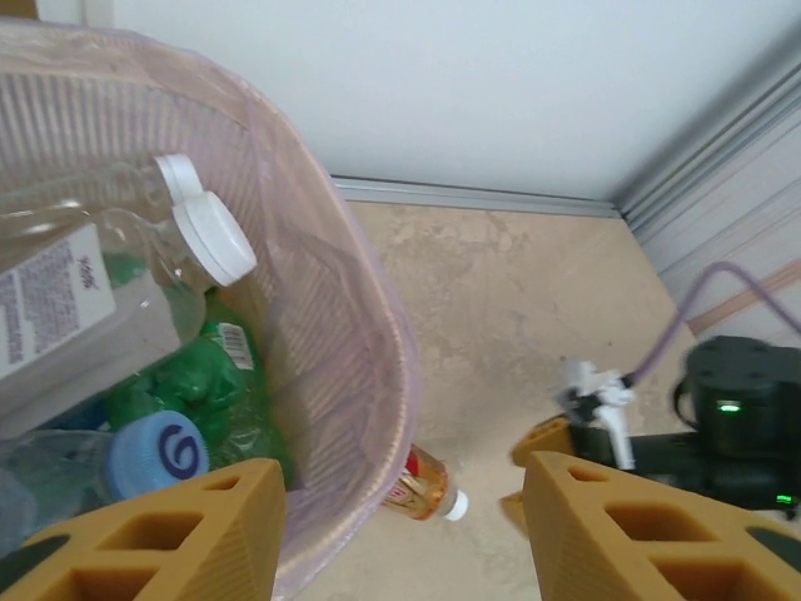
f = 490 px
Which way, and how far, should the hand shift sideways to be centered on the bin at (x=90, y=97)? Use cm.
Best guess: 15.0 centimetres left.

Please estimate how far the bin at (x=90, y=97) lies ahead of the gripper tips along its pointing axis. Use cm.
Close to 18.3 centimetres.

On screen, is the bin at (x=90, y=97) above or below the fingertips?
The bin at (x=90, y=97) appears above the fingertips in the image.

